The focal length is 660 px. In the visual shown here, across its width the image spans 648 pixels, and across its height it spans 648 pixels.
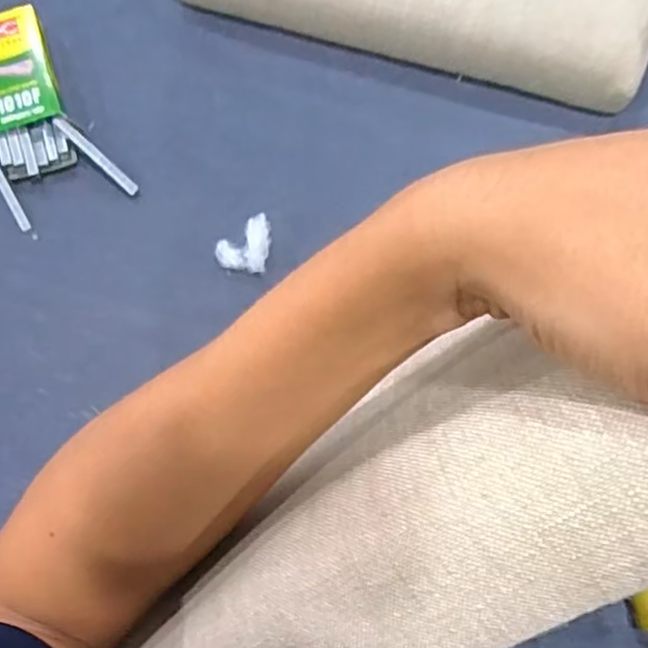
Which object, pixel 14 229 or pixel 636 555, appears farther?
pixel 14 229

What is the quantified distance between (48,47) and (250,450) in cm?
64.1

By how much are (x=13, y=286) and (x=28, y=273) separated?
21 millimetres

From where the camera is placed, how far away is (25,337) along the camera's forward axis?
65.9cm

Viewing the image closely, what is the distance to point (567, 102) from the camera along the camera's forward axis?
73.8 centimetres

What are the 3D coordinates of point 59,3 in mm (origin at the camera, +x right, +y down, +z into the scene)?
(-279, -313, 741)

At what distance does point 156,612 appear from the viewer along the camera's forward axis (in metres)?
0.263

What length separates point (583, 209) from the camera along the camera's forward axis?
0.175 meters

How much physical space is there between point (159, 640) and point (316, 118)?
1.885 feet

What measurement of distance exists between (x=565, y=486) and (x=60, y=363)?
575 mm

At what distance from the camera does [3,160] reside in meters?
0.686

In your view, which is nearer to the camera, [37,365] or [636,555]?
[636,555]

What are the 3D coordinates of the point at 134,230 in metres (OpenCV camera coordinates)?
(-0.199, -0.087, 0.696)

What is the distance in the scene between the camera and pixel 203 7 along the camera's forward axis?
73.6 centimetres

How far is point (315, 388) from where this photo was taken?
0.222 meters

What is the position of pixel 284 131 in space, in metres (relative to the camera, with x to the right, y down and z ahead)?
(-0.047, -0.178, 0.722)

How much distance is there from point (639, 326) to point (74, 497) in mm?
191

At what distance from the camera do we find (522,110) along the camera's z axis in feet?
2.429

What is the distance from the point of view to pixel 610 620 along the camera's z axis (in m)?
0.648

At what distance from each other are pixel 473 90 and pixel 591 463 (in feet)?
2.007
